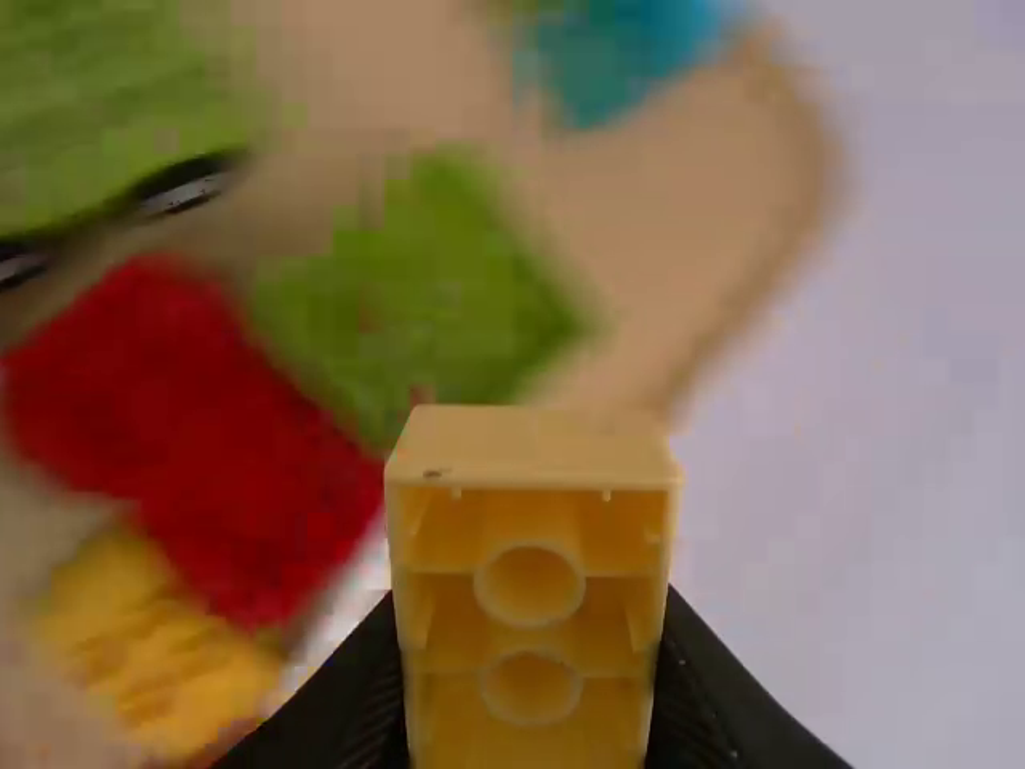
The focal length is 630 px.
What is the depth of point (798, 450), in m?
0.233
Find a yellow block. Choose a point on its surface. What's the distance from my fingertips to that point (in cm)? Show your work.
Where the fingertips would meet: at (529, 617), depth ≈ 9.5 cm
Yellow block: at (529, 455), depth ≈ 7.2 cm
Forward = object depth − fingertip depth = 7.2 − 9.5 = -2.3 cm
Right of the fingertips ≈ 0.0 cm
Down from the fingertips ≈ -2.7 cm
Straight-line distance = √(forward² + right² + down²) = √((-2.3)² + 0.0² + (-2.7)²) = 3.5 cm
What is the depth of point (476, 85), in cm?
18.6
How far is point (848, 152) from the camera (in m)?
0.226
